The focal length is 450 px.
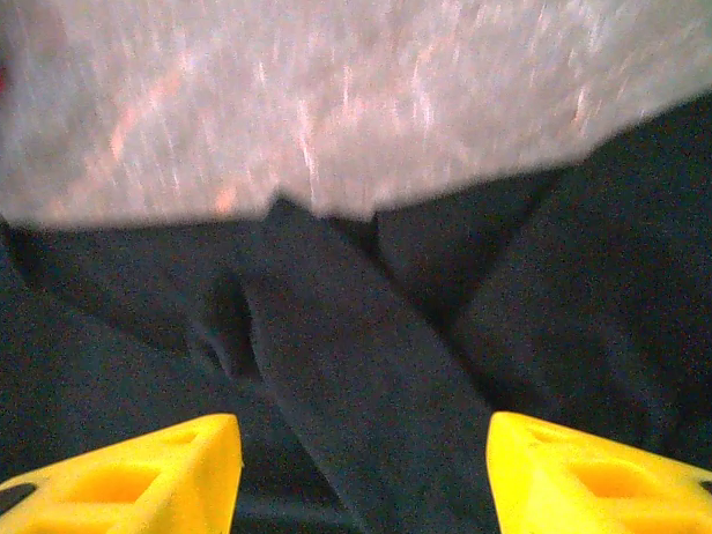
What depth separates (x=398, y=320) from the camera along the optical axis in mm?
195

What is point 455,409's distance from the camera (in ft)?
0.573

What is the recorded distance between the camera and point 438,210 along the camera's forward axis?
7.98 inches

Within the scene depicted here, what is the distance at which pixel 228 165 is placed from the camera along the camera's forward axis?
272 mm

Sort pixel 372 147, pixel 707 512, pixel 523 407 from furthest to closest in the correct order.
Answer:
pixel 372 147 > pixel 523 407 > pixel 707 512

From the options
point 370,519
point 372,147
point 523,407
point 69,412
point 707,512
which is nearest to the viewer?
point 707,512

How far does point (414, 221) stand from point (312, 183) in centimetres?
6.8

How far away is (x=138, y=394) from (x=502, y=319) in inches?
9.08

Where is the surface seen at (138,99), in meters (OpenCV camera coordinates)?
(-0.151, -0.116, 0.312)

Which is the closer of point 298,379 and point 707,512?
point 707,512

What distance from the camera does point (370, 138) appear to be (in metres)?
0.233

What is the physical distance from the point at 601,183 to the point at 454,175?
2.58 inches

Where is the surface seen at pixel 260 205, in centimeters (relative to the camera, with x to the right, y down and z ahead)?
(-5.4, -3.5, 25.9)

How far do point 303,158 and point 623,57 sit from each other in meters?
0.157

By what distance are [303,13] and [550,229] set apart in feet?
0.624

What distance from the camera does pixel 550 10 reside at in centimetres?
19.9

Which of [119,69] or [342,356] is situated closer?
[342,356]

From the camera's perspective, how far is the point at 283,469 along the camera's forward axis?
229 mm

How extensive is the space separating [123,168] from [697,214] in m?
0.326

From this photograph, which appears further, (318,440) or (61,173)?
(61,173)

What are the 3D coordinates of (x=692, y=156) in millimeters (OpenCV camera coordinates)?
(119, -39, 156)

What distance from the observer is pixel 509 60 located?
206 millimetres

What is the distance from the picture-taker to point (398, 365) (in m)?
0.190
